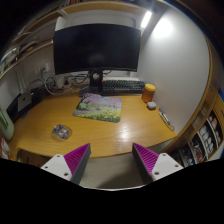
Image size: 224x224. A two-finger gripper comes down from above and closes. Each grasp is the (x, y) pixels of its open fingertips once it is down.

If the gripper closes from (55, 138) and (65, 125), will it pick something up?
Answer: Yes

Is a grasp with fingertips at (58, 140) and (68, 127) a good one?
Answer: Yes

